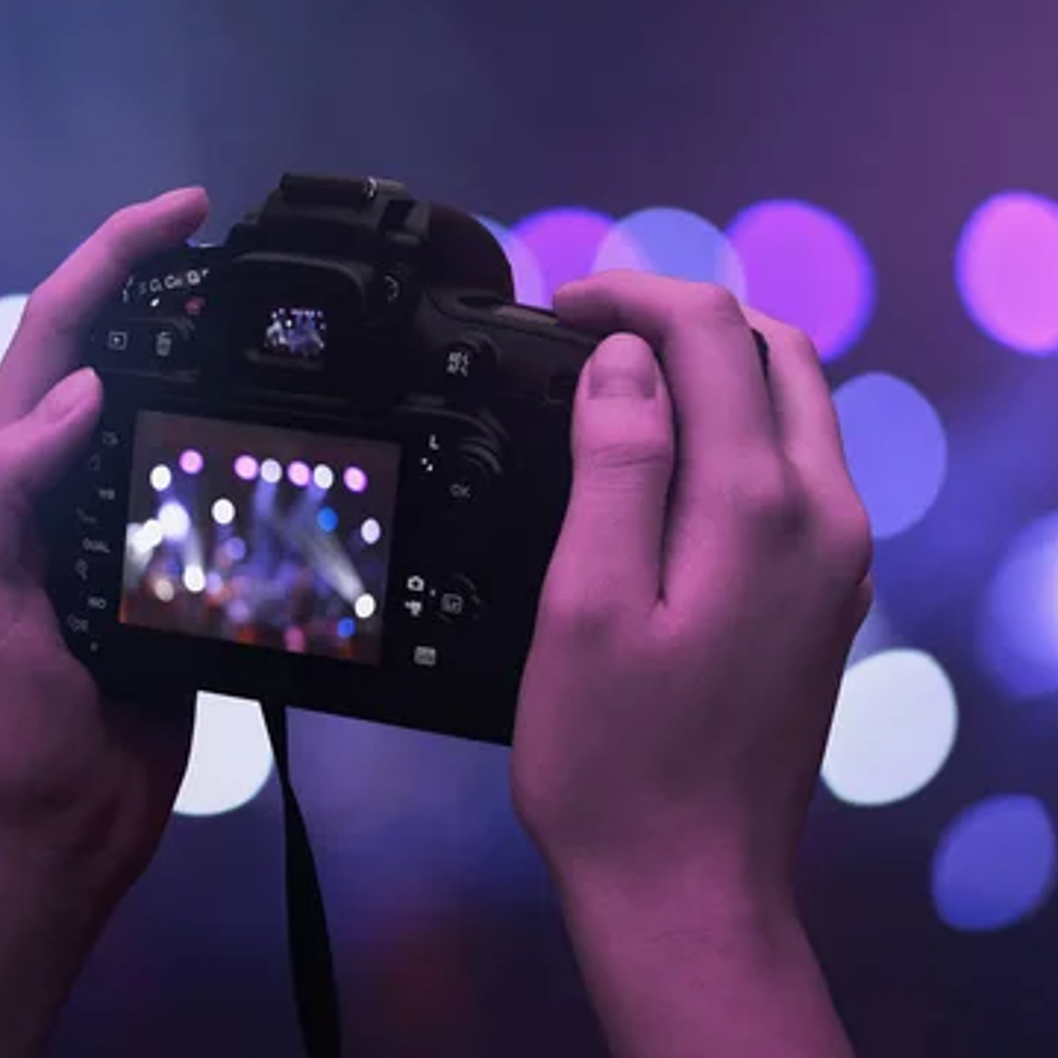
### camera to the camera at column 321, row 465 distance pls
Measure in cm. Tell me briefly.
It's about 35.0cm away.

